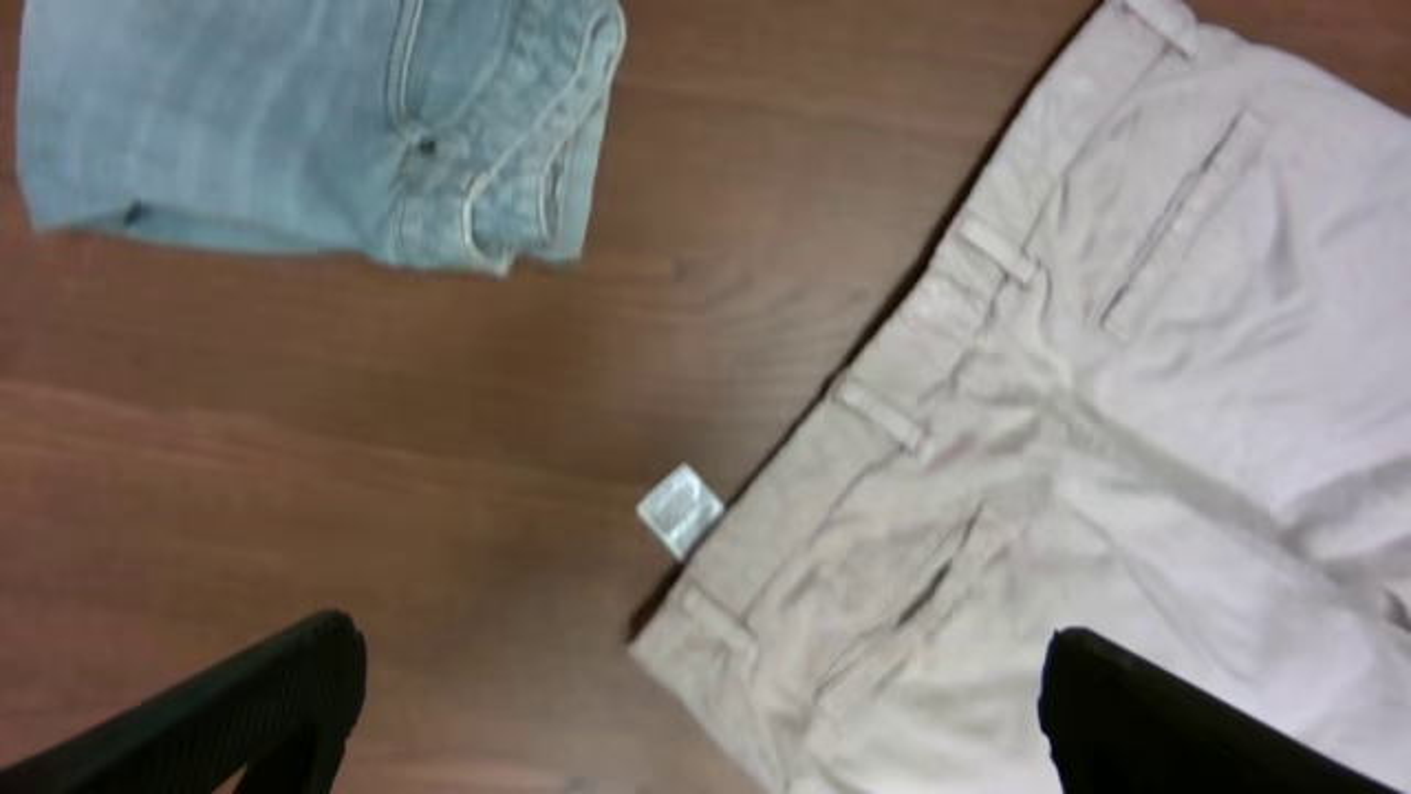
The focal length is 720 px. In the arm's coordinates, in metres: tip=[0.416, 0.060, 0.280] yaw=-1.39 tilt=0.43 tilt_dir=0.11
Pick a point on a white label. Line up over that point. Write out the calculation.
White label: pixel (684, 508)
Where the gripper would land: (688, 447)
Error right in the image: about -0.002 m
Error up in the image: about -0.033 m
Image right, in the arm's axes = (cos(yaw), sin(yaw)) = (cos(-1.39), sin(-1.39)) = (0.180, -0.984)
Image up, in the arm's axes = (-sin(yaw), cos(yaw)) = (0.984, 0.180)
Move = error right * image right + error up * image up = -0.002 * (0.180, -0.984) + (-0.033) * (0.984, 0.180) = (-0.033, -0.004) m
Target = tip + move = (0.416, 0.060) + (-0.033, -0.004) = (0.383, 0.056) m
Distance to move = sqrt((-0.033)^2 + (-0.004)^2) = 0.033 m
Already lined up (within 0.02 m)? 0.033 >= 0.02, so no
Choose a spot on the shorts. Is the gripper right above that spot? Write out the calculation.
Shorts: pixel (1099, 451)
Where the gripper would land: (688, 447)
Error right in the image: about 0.221 m
Error up in the image: about -0.001 m
Image right, in the arm's axes = (cos(yaw), sin(yaw)) = (cos(-1.39), sin(-1.39)) = (0.180, -0.984)
Image up, in the arm's axes = (-sin(yaw), cos(yaw)) = (0.984, 0.180)
Move = error right * image right + error up * image up = 0.221 * (0.180, -0.984) + (-0.001) * (0.984, 0.180) = (0.039, -0.218) m
Target = tip + move = (0.416, 0.060) + (0.039, -0.218) = (0.455, -0.158) m
Distance to move = sqrt(0.039^2 + (-0.218)^2) = 0.221 m
Lined up (within 0.02 m)? 0.221 >= 0.02, so no
